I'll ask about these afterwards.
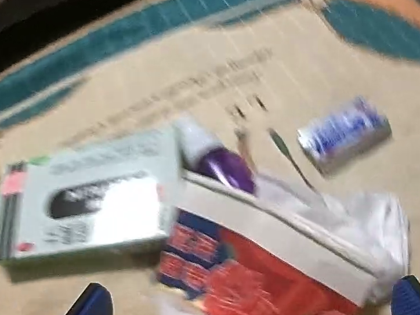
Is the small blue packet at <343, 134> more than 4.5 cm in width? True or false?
False.
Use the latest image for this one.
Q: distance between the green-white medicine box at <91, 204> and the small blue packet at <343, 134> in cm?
15.2
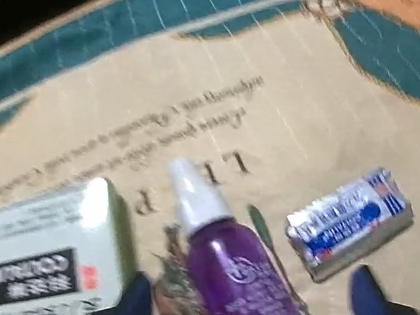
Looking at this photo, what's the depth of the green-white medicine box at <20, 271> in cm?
12.9
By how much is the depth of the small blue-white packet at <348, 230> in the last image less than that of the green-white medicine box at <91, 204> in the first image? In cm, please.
3.4
